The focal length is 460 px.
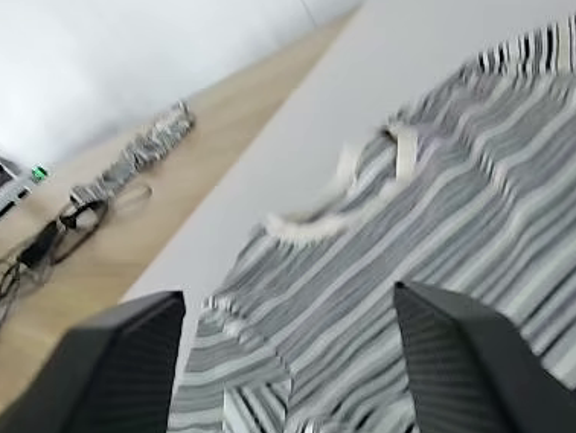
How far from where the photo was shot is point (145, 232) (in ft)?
2.197

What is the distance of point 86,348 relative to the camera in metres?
0.067

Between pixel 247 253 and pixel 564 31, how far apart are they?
31.6cm

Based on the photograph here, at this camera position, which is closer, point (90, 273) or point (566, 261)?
point (566, 261)

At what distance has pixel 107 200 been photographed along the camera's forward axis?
0.972 metres

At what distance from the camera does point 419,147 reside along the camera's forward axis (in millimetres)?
412

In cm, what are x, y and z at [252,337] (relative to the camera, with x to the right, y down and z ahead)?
(-2.7, 9.2, 33.8)

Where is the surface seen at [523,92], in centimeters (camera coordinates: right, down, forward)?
(17.9, -9.2, 38.5)

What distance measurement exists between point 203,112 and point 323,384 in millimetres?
923

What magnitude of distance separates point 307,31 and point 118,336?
112.3 cm

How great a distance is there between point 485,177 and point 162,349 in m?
0.299

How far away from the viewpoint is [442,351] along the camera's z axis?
77 mm

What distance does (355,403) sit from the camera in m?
0.243

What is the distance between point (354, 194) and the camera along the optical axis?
0.416m

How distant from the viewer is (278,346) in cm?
31.4

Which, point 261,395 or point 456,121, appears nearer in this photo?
point 261,395

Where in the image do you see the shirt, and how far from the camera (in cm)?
[512, 198], 30.0 cm
